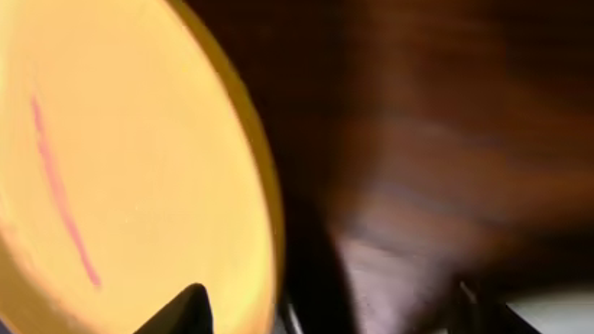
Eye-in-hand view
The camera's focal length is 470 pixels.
1. Compute the distance from the fingertips to the yellow plate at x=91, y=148.
That's about 14.5 centimetres.
